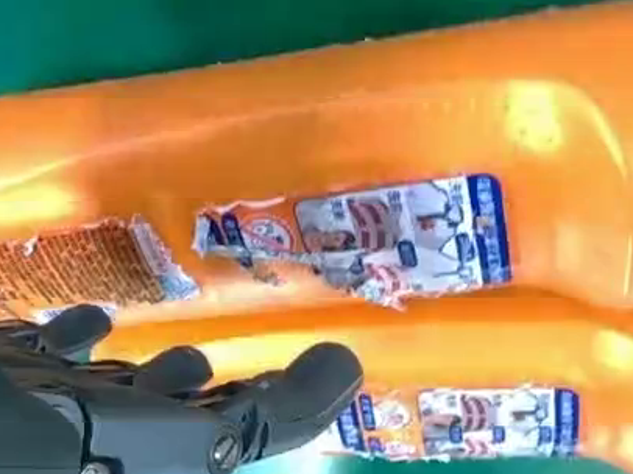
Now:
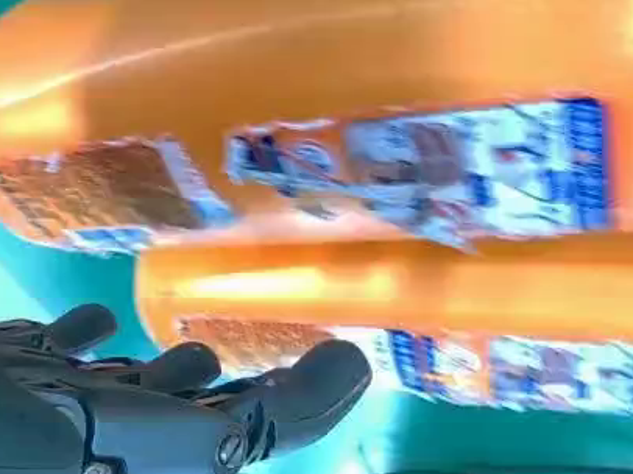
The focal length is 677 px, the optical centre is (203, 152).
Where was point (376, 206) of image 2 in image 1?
[323, 271]
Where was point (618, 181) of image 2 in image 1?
[510, 242]
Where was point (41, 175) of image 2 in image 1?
[16, 259]
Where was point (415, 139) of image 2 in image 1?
[353, 212]
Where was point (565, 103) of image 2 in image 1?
[467, 179]
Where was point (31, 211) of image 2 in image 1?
[3, 294]
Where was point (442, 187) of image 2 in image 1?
[376, 253]
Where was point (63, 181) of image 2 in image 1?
[38, 263]
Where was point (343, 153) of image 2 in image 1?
[295, 226]
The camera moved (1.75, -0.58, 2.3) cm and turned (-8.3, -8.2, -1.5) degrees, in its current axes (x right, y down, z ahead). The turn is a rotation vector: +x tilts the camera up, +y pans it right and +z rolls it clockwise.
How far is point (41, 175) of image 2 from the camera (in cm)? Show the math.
In image 1: (16, 259)
Lens distortion: small
With the camera's turn undone = (16, 259) rotated by (8.3, 8.2, 1.5) degrees = (117, 155)
Shift in x = 117 - 41 = 76 px
Pixels from centre = 117 - 203 = -86 px
Depth = (focal length · move right - pixels from centre · move ahead) / shift = (677 · 1.75 - (-86) · 2.3) / 76 = (1184.75 - (-197.8)) / 76 = 1382.55 / 76 = 18.2 cm
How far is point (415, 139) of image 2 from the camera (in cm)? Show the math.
In image 1: (353, 212)
Lens distortion: small
With the camera's turn undone = (353, 212) rotated by (8.3, 8.2, 1.5) degrees = (458, 119)
Shift in x = 458 - 415 = 43 px
Pixels from centre = 458 - 203 = 255 px
Depth = (focal length · move right - pixels from centre · move ahead) / shift = (677 · 1.75 - 255 · 2.3) / 43 = (1184.75 - 586.5) / 43 = 598.25 / 43 = 13.9 cm
